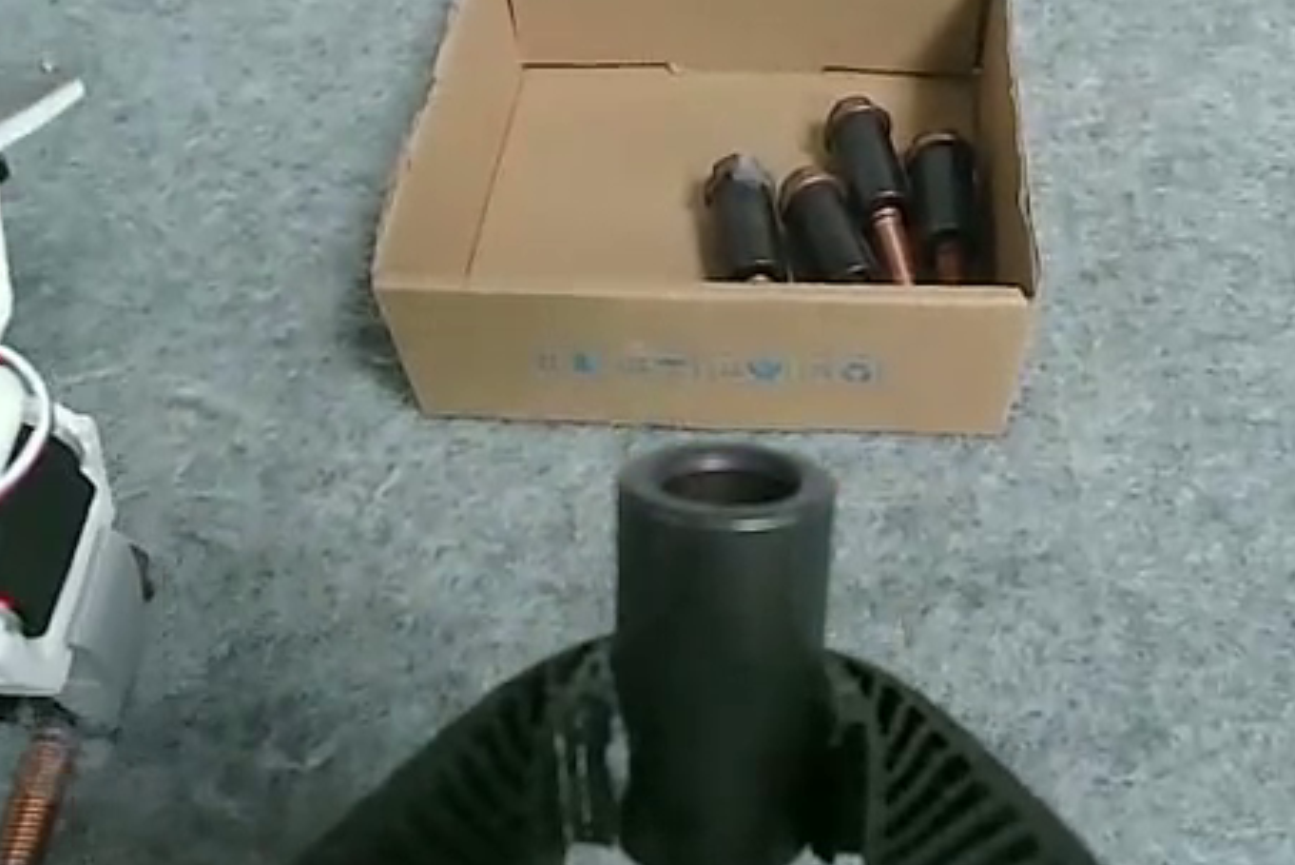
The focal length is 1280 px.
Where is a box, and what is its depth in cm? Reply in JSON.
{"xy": [703, 358], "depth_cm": 30.9}
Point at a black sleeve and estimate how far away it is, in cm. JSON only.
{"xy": [720, 660], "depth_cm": 10.5}
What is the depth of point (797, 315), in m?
0.295
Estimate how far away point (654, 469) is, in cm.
11.0
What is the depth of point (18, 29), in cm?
43.9
